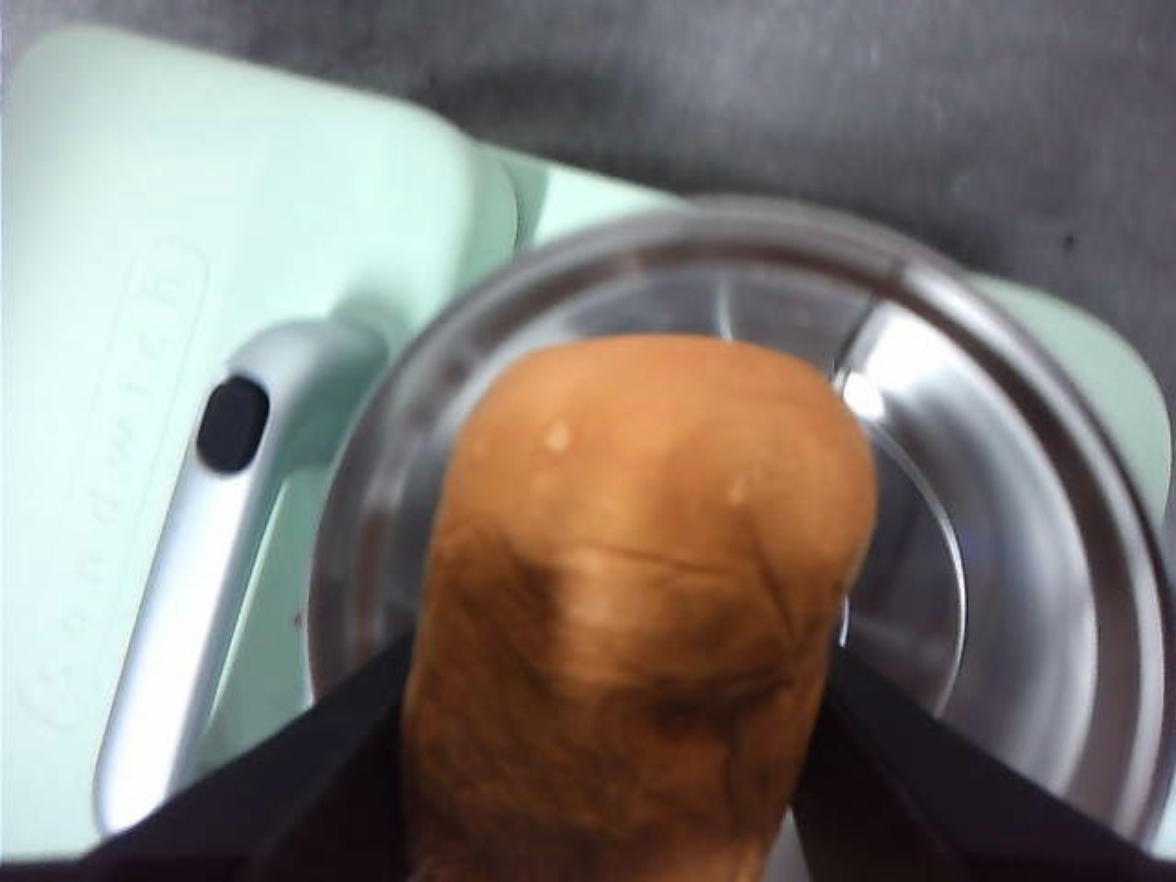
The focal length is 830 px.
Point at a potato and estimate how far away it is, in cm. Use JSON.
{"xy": [634, 588], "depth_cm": 7.4}
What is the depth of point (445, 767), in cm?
8.2
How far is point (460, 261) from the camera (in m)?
0.206
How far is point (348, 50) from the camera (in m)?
0.327
